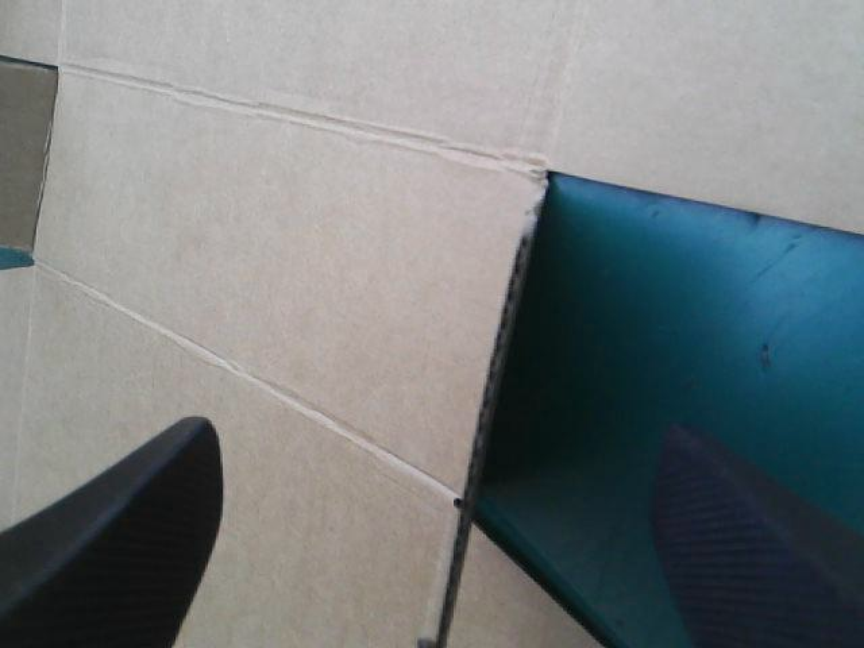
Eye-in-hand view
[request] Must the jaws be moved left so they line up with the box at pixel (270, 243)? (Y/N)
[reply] Y
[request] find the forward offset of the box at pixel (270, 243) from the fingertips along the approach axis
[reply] 13.7 centimeters
